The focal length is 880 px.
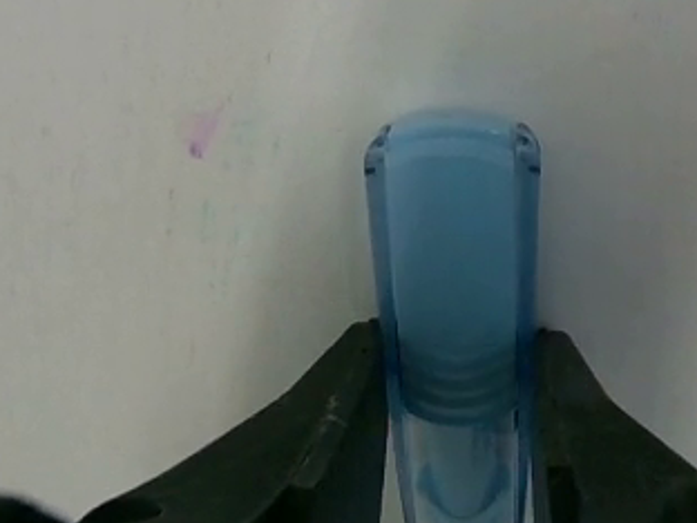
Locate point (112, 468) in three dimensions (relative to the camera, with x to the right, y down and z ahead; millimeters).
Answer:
(-43, 38, 171)

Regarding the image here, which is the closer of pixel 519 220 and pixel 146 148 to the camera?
pixel 519 220

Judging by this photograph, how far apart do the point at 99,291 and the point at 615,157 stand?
0.090 metres

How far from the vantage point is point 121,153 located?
14.7 centimetres

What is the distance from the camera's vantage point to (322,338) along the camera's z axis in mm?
153

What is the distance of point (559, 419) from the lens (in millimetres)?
99

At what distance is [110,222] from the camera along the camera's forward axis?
152 millimetres

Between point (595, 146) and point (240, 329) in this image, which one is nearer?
point (595, 146)

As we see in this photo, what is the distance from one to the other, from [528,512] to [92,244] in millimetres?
88

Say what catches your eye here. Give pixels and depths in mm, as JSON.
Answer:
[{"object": "blue capsule", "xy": [456, 309], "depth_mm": 130}]

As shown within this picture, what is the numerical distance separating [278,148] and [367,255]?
0.022 m

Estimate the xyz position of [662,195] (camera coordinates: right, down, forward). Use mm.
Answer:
(49, -11, 133)

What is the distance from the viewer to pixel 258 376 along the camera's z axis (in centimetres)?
15.8

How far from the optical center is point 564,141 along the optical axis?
0.436 feet

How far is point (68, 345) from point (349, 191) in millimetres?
59

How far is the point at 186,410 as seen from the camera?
0.536 feet

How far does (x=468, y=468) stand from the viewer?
139mm
